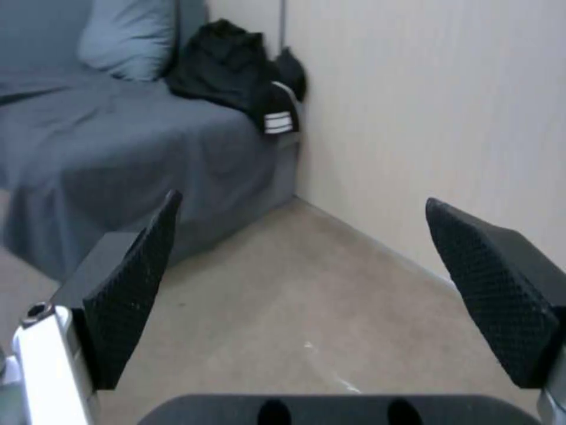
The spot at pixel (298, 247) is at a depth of 88cm.
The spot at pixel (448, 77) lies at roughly 69cm from the camera.
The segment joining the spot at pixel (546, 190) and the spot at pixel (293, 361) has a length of 60cm.
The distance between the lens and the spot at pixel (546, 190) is 61cm.
